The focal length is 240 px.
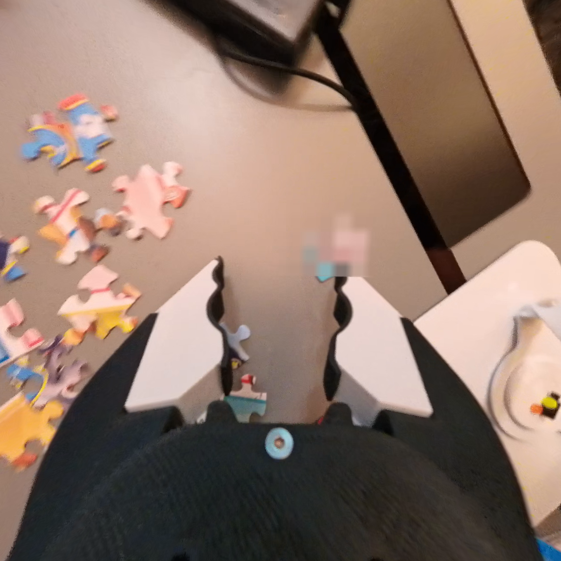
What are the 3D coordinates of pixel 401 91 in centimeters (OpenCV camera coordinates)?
(9.4, -14.7, 18.3)

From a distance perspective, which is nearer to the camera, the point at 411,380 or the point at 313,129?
the point at 411,380

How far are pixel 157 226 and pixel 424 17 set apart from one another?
25.9 cm

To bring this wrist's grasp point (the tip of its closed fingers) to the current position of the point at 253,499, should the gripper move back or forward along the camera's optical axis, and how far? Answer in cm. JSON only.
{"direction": "back", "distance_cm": 11.0}

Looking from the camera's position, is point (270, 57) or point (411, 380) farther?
point (270, 57)

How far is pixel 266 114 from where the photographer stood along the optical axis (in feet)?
0.55

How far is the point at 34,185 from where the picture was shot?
5.85 inches

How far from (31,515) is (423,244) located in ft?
0.78

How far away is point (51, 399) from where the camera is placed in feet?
0.51

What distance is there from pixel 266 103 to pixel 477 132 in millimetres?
174

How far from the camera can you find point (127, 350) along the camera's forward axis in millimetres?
75

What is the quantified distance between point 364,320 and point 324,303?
94 mm

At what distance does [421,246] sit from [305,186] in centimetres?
10.6

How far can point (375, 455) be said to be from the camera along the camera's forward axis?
0.158 feet

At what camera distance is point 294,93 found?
171 millimetres

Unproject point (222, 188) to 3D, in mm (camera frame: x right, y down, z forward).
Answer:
(-41, -65, 166)

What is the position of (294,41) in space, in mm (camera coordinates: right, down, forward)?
(8, -144, 142)

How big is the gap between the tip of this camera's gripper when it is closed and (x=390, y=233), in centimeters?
9.6

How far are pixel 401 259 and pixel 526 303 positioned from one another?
121 mm

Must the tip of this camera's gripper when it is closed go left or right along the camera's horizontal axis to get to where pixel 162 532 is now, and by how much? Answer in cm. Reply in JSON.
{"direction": "left", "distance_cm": 2.0}

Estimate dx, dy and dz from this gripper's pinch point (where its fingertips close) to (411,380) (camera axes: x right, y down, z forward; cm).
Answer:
(3.7, 4.3, -8.6)

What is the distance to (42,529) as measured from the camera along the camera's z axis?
4.2cm

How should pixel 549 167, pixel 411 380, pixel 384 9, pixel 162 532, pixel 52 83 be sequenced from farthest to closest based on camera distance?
pixel 549 167, pixel 384 9, pixel 52 83, pixel 411 380, pixel 162 532

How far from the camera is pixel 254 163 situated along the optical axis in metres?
0.17

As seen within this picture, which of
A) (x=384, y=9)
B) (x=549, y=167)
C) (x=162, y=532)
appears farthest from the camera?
(x=549, y=167)

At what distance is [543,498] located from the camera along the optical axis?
212 mm
